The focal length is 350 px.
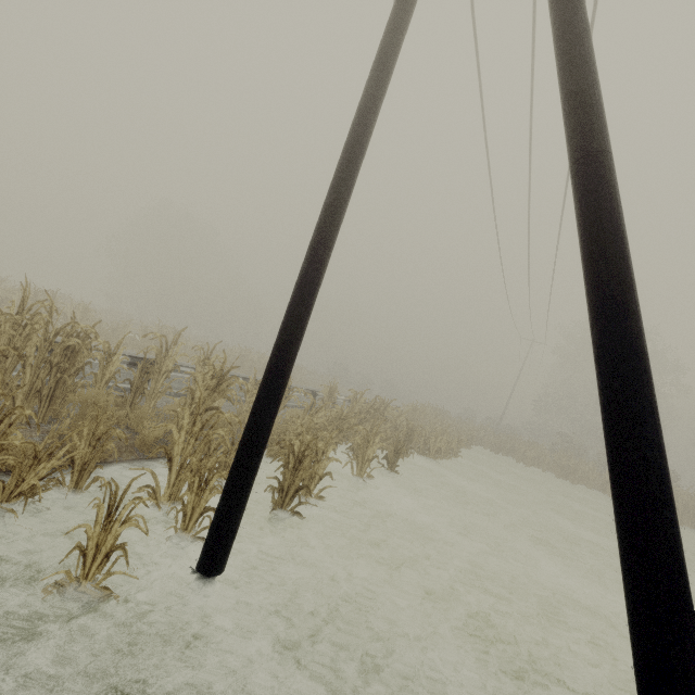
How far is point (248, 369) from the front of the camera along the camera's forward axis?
26.0m

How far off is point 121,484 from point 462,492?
11.5m

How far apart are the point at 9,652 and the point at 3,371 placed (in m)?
3.60

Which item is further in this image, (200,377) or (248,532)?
(200,377)

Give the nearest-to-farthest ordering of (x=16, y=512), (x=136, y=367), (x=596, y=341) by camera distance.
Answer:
(x=596, y=341)
(x=16, y=512)
(x=136, y=367)

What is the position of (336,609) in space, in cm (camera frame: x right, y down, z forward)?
(-14, 325, 431)

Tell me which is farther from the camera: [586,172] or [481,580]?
[481,580]

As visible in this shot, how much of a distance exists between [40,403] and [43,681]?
4.07m

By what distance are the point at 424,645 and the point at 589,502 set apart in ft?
66.8

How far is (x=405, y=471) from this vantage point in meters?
13.5

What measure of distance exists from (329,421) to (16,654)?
7.69 metres

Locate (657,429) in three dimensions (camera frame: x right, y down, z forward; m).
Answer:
(1.68, 0.44, 1.88)

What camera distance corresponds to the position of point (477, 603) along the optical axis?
562 centimetres

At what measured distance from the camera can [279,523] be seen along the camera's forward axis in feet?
18.1

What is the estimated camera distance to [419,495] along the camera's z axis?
10.9 meters

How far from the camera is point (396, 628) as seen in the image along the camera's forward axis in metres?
4.34

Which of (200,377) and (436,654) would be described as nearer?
(436,654)

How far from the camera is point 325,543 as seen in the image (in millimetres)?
5914

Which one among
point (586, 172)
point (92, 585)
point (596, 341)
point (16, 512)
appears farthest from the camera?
point (16, 512)

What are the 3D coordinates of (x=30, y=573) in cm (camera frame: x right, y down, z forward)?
(-305, 218, 335)
